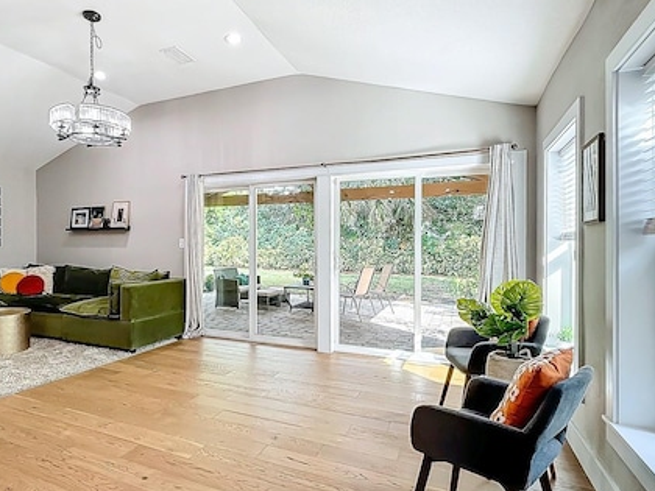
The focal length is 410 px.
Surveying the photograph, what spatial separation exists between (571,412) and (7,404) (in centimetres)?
343

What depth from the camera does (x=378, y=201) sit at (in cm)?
467

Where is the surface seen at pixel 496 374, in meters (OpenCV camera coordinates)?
(0.90, 0.72, 2.47)

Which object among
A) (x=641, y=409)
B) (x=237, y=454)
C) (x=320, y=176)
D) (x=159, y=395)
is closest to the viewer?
(x=641, y=409)

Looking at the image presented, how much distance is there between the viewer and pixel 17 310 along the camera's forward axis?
4.13 m

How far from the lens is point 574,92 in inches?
108

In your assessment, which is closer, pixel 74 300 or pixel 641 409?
pixel 641 409

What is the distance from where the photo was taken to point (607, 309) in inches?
81.3

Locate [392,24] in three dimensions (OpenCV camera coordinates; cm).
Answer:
(40, -150, 293)

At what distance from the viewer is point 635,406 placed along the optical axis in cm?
194

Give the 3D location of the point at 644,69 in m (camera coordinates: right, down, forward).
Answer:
(1.28, -0.73, 1.96)

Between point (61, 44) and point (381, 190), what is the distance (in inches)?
144

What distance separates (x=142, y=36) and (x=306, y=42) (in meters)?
1.54

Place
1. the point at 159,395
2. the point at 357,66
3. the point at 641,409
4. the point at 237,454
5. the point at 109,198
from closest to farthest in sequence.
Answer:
the point at 641,409, the point at 237,454, the point at 159,395, the point at 357,66, the point at 109,198

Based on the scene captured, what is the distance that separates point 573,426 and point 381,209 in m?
2.58

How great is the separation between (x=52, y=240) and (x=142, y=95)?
2899 millimetres

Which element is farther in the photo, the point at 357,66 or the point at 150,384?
the point at 357,66

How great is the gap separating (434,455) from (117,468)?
62.8 inches

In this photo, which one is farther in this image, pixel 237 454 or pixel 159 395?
pixel 159 395

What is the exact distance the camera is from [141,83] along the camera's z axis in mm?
4810

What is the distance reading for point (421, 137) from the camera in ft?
14.5

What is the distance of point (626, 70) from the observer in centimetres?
200

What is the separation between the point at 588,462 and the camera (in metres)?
2.35
